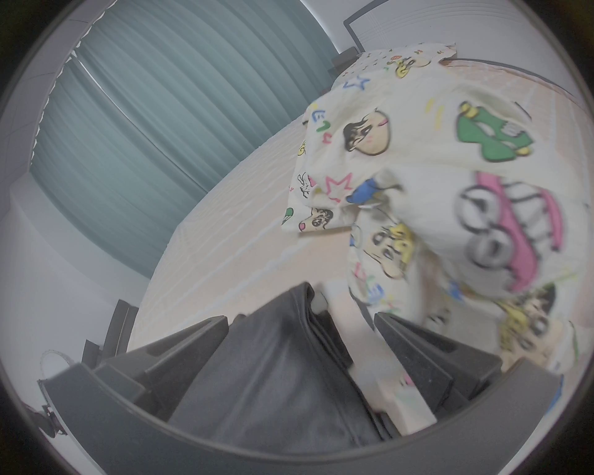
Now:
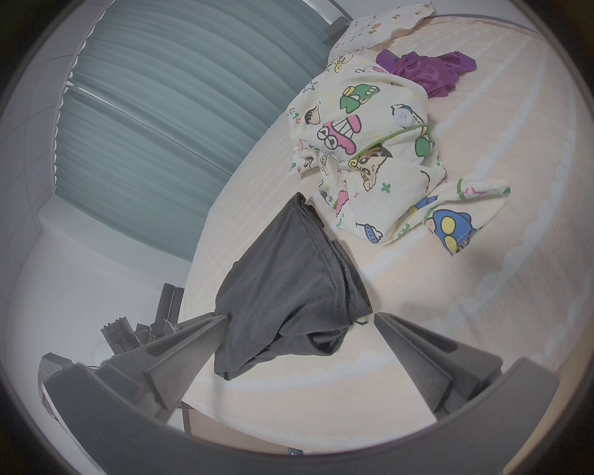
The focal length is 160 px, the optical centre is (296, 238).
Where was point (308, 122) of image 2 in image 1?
[350, 147]
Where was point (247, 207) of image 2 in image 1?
[212, 249]
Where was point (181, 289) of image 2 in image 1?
[135, 309]
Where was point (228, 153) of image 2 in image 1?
[208, 169]
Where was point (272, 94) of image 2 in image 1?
[266, 114]
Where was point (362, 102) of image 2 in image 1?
[519, 151]
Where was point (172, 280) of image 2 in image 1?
[127, 297]
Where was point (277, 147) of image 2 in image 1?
[263, 174]
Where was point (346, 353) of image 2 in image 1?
out of view
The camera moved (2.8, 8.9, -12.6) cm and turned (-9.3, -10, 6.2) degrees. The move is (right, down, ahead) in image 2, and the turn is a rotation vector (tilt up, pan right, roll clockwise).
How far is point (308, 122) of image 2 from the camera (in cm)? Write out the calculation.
In image 1: (350, 147)
Lens distortion: too large to triangulate
Depth ≈ 20.7 cm
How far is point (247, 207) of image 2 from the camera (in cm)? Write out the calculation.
In image 1: (212, 249)
Lens distortion: too large to triangulate
Depth ≈ 52.0 cm
